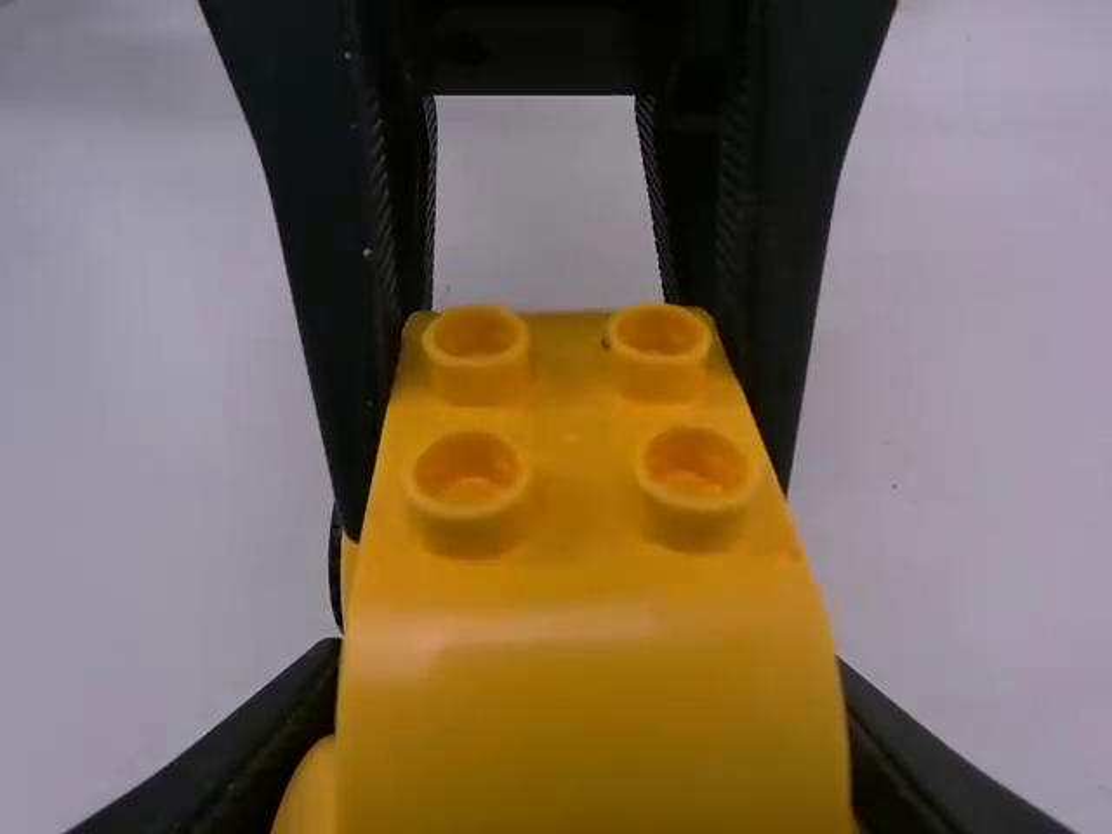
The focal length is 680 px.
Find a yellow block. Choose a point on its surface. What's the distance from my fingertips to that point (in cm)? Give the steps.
Where the fingertips would meet: at (563, 675), depth ~ 9.5 cm
Yellow block: at (588, 647), depth ~ 5.2 cm
Forward = object depth - fingertip depth = 5.2 - 9.5 = -4.3 cm
Right of the fingertips ~ 0.2 cm
Down from the fingertips ~ -1.8 cm
Total distance = sqrt(forward**2 + right**2 + down**2) = sqrt((-4.3)**2 + 0.2**2 + (-1.8)**2) = 4.7 cm
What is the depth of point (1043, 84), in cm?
30.0
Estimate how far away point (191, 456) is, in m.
0.14
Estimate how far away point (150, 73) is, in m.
0.28
